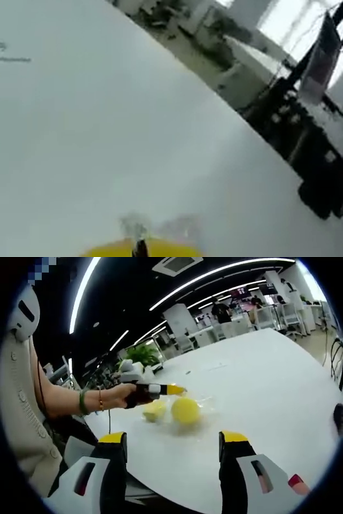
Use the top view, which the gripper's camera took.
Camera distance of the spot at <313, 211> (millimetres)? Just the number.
472
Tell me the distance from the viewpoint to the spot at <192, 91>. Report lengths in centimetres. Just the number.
58.3
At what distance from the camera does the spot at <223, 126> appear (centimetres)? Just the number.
53.1
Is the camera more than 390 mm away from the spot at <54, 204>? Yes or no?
No
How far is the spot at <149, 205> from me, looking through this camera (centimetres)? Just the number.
26.7
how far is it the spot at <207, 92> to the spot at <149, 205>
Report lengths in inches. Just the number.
16.3
